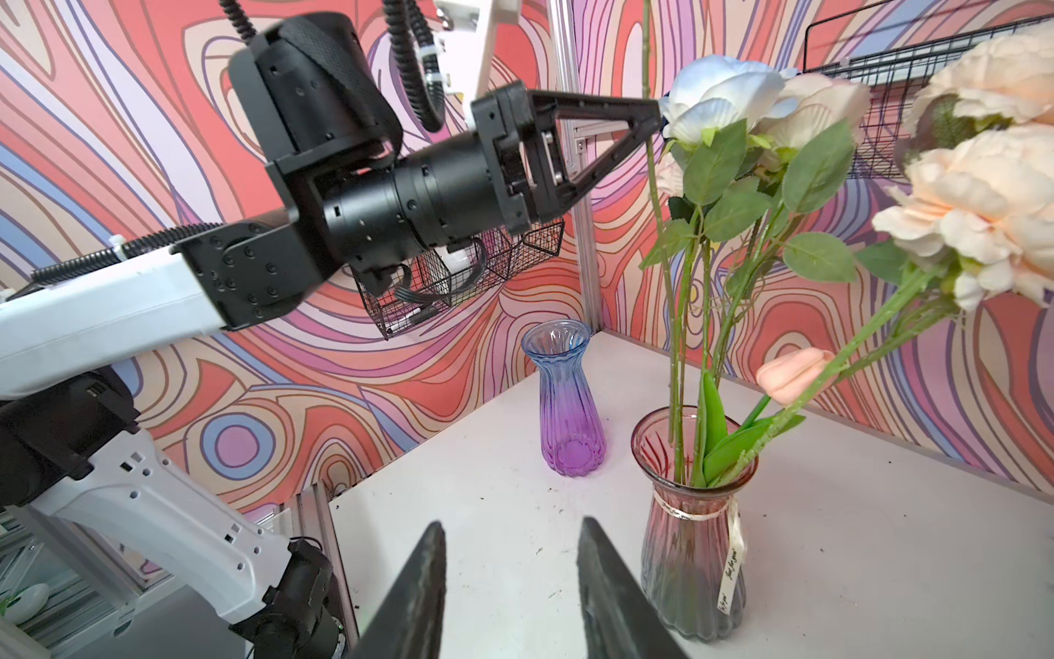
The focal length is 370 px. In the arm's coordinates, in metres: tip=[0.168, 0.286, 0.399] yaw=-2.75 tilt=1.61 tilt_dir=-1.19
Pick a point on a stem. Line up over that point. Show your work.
Stem: pixel (913, 284)
Where the gripper would land: below the image
Gap right in the image ≈ 0.226 m
Gap up in the image ≈ 0.126 m
Image right, in the arm's axes = (cos(yaw), sin(yaw)) = (cos(-2.75), sin(-2.75)) = (-0.924, -0.382)
Image up, in the arm's axes = (-sin(yaw), cos(yaw)) = (0.382, -0.924)
Move = gap right · image right + gap up · image up = 0.226 · (-0.924, -0.382) + 0.126 · (0.382, -0.924) = (-0.161, -0.203) m
New position = tip + move = (0.168, 0.286) + (-0.161, -0.203) = (0.007, 0.083) m
Length of the move = √((-0.161)² + (-0.203)²) = 0.259 m
Lined up already (within 0.02 m)? 0.259 ≥ 0.02, so no
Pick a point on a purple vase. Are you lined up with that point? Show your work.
Purple vase: pixel (561, 376)
Where the gripper would land: below the image
Gap right in the image ≈ 0.044 m
Gap up in the image ≈ 0.378 m
Image right, in the arm's axes = (cos(yaw), sin(yaw)) = (cos(-2.75), sin(-2.75)) = (-0.924, -0.382)
Image up, in the arm's axes = (-sin(yaw), cos(yaw)) = (0.382, -0.924)
Move = gap right · image right + gap up · image up = 0.044 · (-0.924, -0.382) + 0.378 · (0.382, -0.924) = (0.104, -0.366) m
New position = tip + move = (0.168, 0.286) + (0.104, -0.366) = (0.272, -0.080) m
Length of the move = √(0.104² + (-0.366)²) = 0.380 m
Lined up (within 0.02 m)? 0.380 ≥ 0.02, so no
